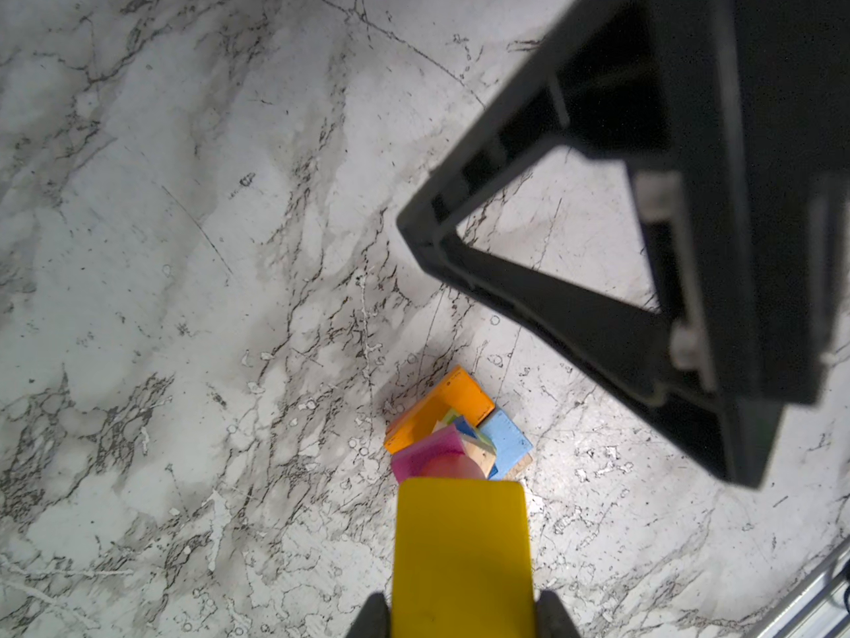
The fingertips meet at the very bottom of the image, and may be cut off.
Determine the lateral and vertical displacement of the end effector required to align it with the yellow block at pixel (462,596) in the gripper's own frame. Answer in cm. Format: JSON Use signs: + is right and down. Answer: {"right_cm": 0.2, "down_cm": -0.9}
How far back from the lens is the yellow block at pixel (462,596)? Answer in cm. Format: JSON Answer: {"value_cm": 8.9}
